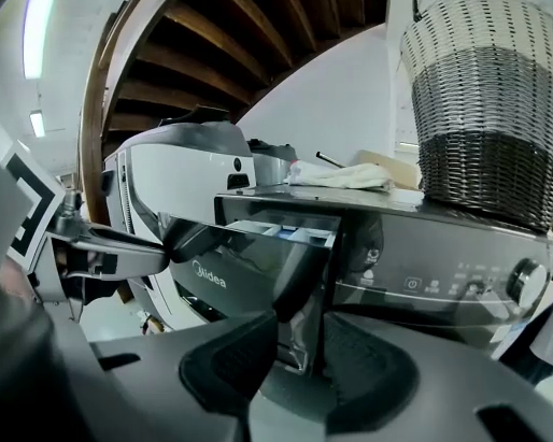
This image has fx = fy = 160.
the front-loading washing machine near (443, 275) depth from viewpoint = 11.5 cm
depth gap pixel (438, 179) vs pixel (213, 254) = 9.2 cm
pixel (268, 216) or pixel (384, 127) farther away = pixel (384, 127)
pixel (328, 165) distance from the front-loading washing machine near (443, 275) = 158.6 cm
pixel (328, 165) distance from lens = 153.3 cm
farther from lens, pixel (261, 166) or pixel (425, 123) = pixel (261, 166)
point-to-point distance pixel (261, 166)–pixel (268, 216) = 99.3 cm
